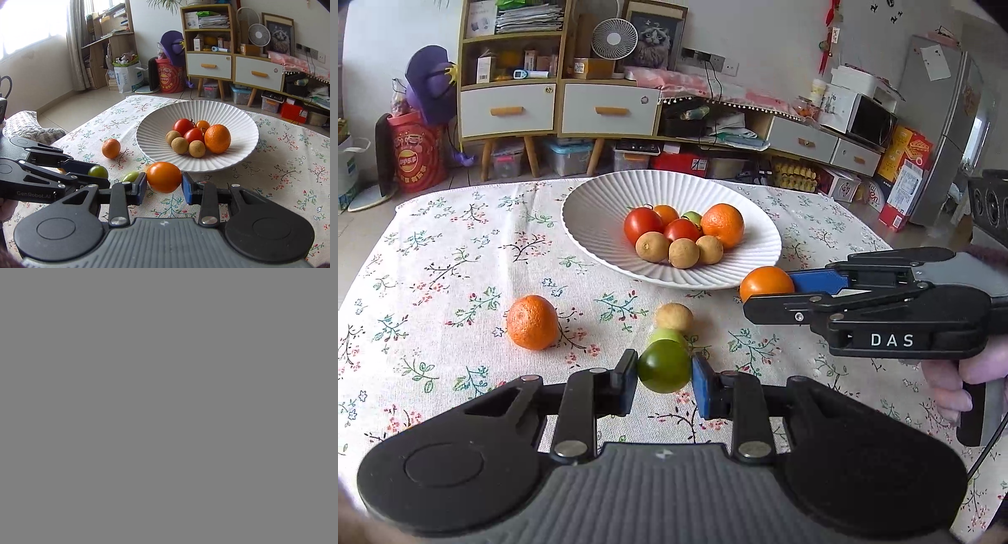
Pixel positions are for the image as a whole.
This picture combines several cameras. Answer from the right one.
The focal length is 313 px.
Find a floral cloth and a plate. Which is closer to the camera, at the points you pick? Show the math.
Floral cloth: at (443, 259), depth ≈ 24.6 cm
Plate: at (590, 218), depth ≈ 28.2 cm
Compare the depths: 24.6 < 28.2
Closer to the camera: floral cloth
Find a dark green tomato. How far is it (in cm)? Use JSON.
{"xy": [663, 365], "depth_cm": 14.8}
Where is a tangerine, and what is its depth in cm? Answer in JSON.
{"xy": [532, 322], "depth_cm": 18.5}
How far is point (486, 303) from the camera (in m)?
0.221
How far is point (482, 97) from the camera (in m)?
0.803
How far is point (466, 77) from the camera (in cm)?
75.0
